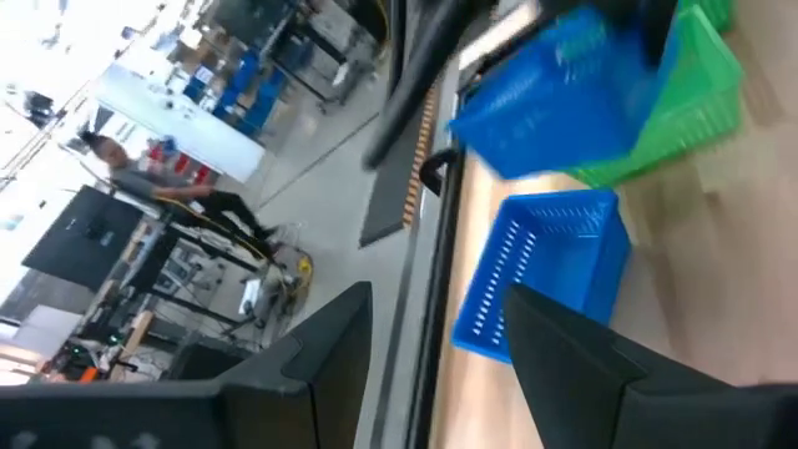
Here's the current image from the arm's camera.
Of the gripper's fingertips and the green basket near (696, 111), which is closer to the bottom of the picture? the gripper's fingertips
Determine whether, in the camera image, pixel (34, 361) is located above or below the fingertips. below
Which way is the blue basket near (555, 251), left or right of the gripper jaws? right
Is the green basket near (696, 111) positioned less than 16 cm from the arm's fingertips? no
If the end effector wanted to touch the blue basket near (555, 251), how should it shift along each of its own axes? 14.0 cm right, then 10.2 cm down, then 27.1 cm forward
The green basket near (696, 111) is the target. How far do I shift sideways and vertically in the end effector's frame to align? 22.0 cm right, then 3.4 cm up
